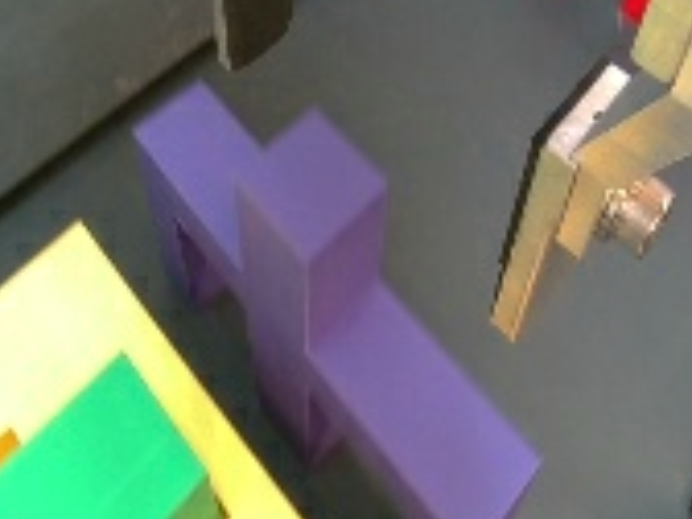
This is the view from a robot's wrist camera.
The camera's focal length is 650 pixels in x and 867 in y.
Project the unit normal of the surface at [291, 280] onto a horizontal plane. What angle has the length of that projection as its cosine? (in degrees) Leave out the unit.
1
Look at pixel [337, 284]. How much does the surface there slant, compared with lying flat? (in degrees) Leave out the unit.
89
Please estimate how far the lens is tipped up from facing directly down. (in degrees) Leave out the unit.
37
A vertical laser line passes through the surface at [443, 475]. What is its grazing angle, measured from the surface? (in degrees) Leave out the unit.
90
